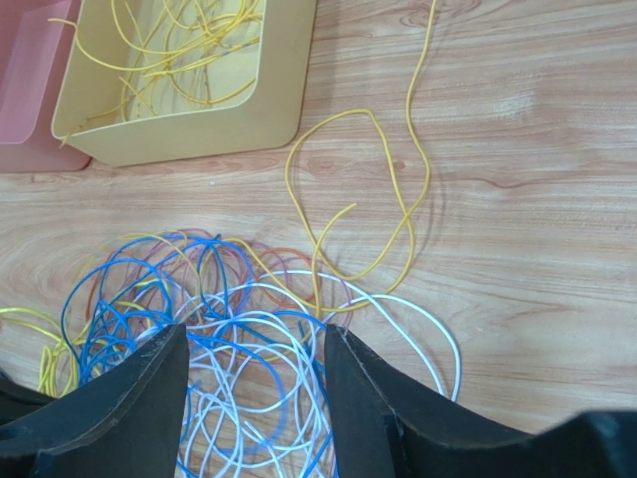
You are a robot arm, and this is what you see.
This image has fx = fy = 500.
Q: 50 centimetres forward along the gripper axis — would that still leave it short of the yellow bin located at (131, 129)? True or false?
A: false
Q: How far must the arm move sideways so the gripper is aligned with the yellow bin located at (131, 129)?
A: Should be 8.3 centimetres to the left.
